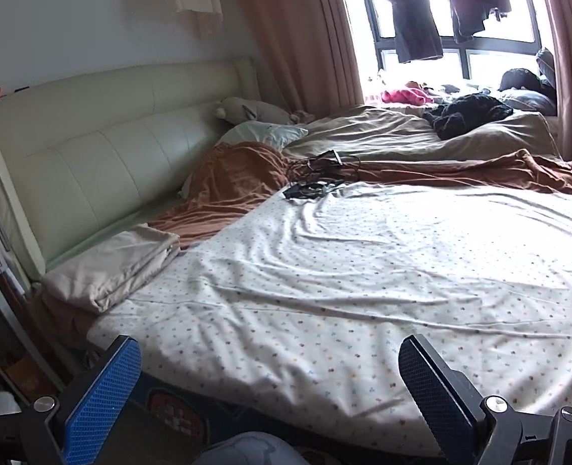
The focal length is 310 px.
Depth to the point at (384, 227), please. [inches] 27.0 in
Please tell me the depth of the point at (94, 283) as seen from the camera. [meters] 0.566 m
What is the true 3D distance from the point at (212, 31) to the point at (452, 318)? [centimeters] 195.6 cm
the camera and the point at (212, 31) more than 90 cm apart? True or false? True
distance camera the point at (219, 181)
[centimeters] 116.3 cm
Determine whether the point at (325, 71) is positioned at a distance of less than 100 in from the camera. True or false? True
